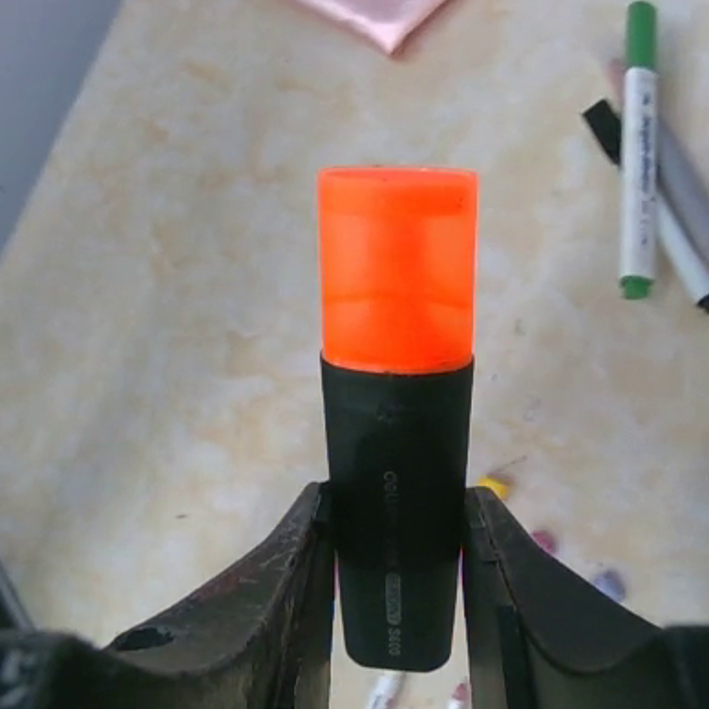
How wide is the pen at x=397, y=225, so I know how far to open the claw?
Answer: It's about 2.6 cm across.
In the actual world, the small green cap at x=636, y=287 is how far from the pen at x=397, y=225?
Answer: ~18.2 cm
